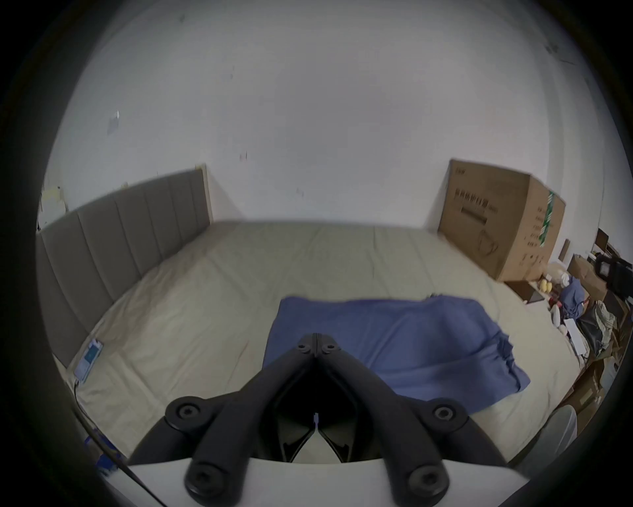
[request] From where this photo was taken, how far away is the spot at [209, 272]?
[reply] I'd estimate 58.1 centimetres.
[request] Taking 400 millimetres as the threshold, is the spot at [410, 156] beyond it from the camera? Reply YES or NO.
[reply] YES
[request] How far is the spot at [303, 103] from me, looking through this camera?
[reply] Estimated at 78.3 centimetres.
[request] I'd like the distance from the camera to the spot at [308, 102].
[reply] 77.9 centimetres or so.
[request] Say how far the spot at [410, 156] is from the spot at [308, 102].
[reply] Close to 64.4 centimetres.
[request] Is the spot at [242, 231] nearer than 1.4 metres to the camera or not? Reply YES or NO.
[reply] YES
